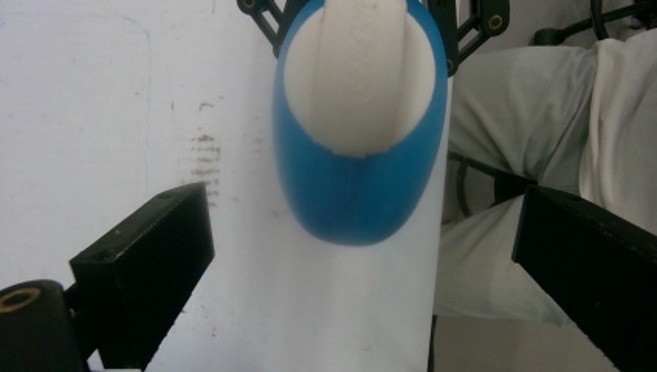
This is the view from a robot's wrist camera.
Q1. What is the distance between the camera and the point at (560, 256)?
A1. roughly 7.9 centimetres

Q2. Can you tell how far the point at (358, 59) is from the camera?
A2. roughly 6.6 centimetres

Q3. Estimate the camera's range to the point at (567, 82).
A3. roughly 41.6 centimetres

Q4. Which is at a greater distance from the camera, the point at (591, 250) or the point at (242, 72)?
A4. the point at (242, 72)

